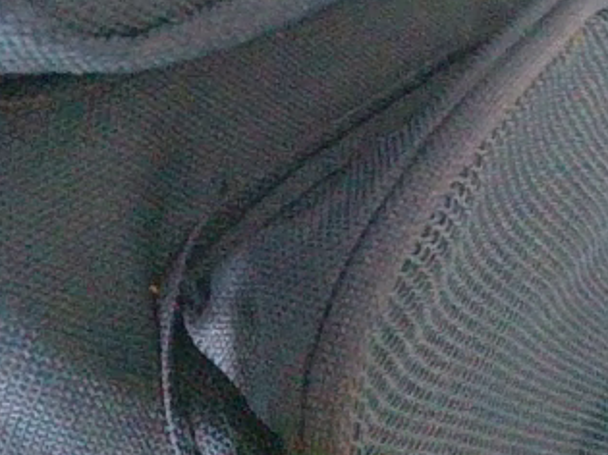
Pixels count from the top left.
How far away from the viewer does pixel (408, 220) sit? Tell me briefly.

Somewhere near 85 mm.

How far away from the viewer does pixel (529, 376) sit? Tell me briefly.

Somewhere near 125 mm.

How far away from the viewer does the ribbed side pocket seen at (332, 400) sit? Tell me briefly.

Somewhere near 76 mm.

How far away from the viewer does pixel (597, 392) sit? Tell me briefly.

Somewhere near 147 mm.

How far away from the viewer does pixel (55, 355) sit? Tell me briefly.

Somewhere near 87 mm.

